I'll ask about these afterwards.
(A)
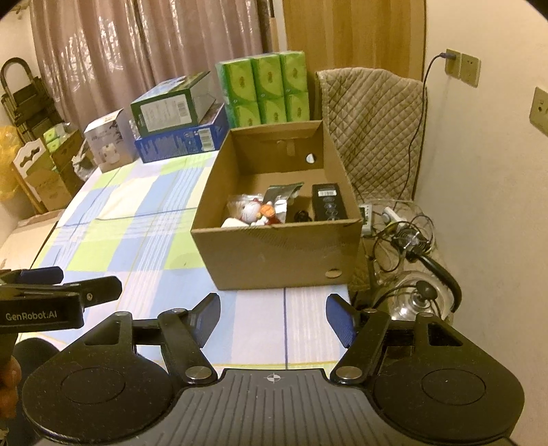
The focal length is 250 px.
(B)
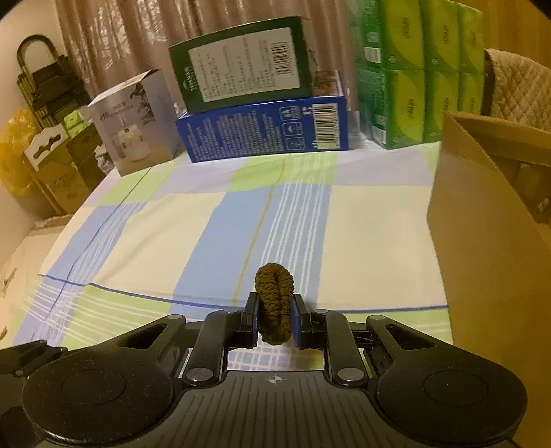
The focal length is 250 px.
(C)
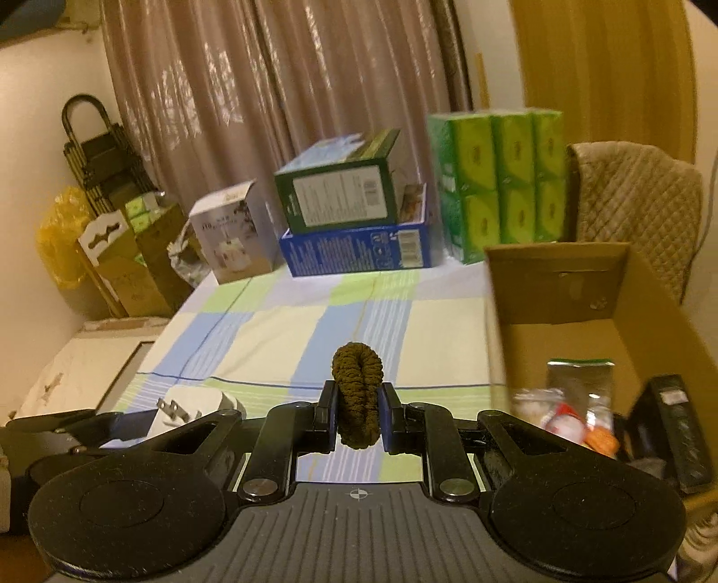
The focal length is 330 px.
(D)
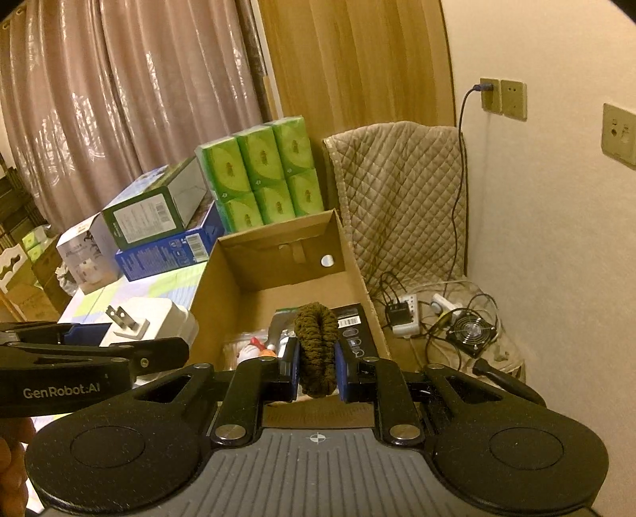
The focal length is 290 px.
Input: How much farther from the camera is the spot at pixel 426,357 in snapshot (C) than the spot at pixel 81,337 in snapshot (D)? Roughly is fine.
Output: 281 millimeters
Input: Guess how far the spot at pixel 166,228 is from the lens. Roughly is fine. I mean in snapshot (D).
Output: 631 millimeters
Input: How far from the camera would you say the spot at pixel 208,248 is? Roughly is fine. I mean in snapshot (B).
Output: 283 millimeters
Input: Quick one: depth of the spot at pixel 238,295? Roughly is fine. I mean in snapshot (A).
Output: 387 millimeters
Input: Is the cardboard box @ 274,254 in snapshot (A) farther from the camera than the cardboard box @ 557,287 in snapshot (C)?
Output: nope
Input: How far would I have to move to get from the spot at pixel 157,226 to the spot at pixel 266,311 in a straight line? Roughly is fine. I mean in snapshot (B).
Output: 259 millimeters
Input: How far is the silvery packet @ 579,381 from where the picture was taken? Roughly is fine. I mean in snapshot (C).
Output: 292 millimeters
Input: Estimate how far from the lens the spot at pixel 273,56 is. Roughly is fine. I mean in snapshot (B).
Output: 284 millimeters
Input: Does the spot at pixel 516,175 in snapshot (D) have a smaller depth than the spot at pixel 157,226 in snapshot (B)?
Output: nope
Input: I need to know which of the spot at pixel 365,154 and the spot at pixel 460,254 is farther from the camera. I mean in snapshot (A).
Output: the spot at pixel 365,154
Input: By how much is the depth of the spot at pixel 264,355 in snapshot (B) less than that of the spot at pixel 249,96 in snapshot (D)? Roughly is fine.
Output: 1076 millimeters
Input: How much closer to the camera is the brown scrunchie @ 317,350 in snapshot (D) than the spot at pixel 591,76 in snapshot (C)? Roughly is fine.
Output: 307 millimeters
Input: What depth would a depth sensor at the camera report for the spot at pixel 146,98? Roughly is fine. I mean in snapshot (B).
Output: 370 millimeters
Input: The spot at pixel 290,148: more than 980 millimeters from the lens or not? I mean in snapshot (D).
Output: nope
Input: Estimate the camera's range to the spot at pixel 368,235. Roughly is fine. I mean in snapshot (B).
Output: 254 millimeters
